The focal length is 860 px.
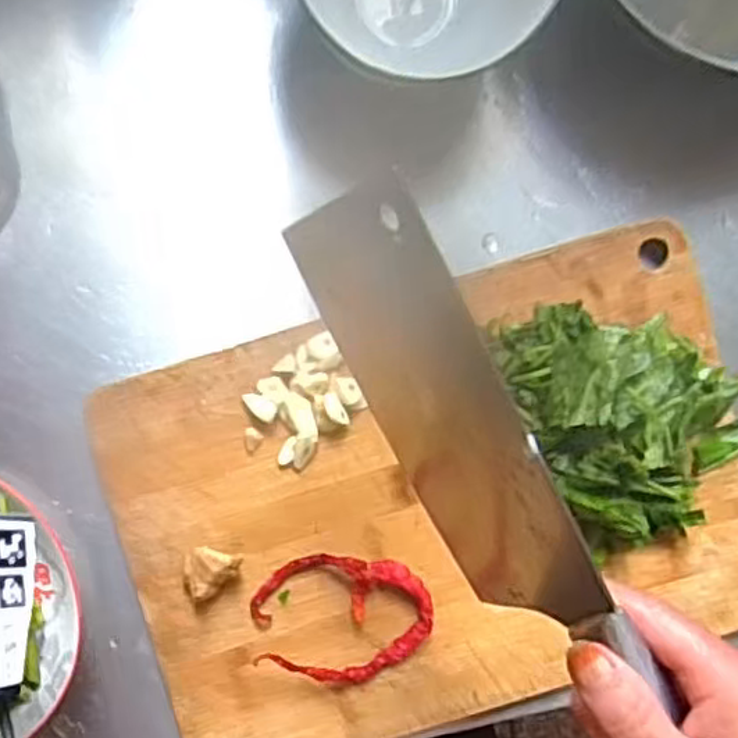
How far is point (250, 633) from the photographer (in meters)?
0.422

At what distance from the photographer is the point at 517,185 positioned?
1.626 ft

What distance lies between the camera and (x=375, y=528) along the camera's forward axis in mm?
445

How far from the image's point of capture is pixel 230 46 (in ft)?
2.590

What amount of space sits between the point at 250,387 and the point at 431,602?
14.6cm

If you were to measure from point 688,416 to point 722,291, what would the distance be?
10.5cm

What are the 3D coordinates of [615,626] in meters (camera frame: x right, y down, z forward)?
(0.087, 0.095, 0.317)

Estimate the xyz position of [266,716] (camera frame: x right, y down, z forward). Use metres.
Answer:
(-0.053, 0.181, 0.418)

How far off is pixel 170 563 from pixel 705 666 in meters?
0.246

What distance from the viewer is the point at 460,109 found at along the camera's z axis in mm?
485

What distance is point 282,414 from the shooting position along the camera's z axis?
1.433 ft

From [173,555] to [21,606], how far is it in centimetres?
12.4

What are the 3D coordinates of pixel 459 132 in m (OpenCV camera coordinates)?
(0.041, -0.115, 0.487)

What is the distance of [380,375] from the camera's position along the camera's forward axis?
13.93 inches

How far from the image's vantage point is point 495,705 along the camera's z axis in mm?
440

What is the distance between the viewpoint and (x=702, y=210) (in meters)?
0.511
